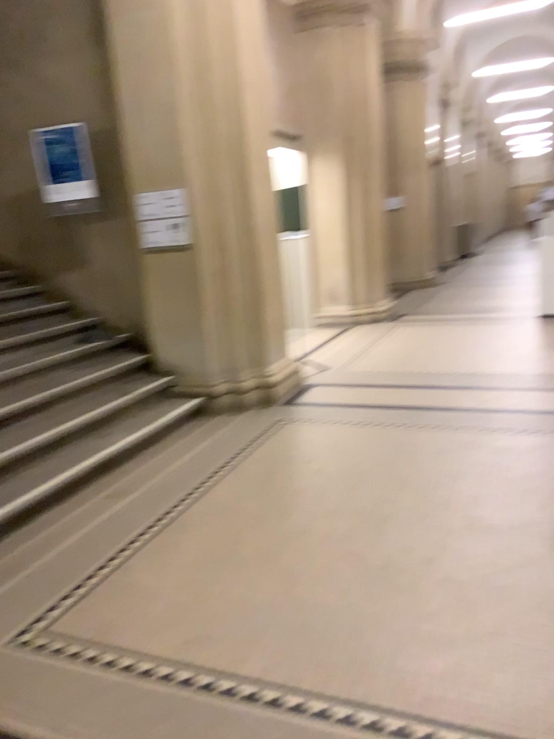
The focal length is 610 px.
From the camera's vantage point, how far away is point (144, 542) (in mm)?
3018

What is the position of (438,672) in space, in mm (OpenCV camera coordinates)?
(524, 997, 1990)

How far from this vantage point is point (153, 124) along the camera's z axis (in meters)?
4.66

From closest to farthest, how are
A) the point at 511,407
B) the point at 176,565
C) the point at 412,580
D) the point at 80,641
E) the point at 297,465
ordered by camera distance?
the point at 80,641
the point at 412,580
the point at 176,565
the point at 297,465
the point at 511,407

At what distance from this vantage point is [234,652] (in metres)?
2.18

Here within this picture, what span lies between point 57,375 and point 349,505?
2.66 metres

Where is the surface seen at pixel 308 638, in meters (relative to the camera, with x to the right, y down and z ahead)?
(0.11, 0.98, 2.21)

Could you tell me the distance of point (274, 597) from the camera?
2.47 meters

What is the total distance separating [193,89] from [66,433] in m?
2.72

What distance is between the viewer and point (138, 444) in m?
4.30

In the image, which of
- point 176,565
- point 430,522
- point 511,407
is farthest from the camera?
point 511,407

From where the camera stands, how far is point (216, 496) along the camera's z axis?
3.47 metres

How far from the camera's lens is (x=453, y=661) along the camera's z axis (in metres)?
2.04

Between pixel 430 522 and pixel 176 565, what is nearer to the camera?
pixel 176 565

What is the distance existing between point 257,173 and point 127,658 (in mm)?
3835

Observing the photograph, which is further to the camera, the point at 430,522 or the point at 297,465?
the point at 297,465

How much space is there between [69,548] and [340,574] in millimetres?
1365

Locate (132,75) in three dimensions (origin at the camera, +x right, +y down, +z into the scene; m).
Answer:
(-1.12, -2.25, 4.68)

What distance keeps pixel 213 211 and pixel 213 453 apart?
1979 mm

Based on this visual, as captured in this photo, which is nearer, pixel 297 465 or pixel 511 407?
pixel 297 465

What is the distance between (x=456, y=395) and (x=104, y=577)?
10.5 feet

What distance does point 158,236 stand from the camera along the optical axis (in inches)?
193

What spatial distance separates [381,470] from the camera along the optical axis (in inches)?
144
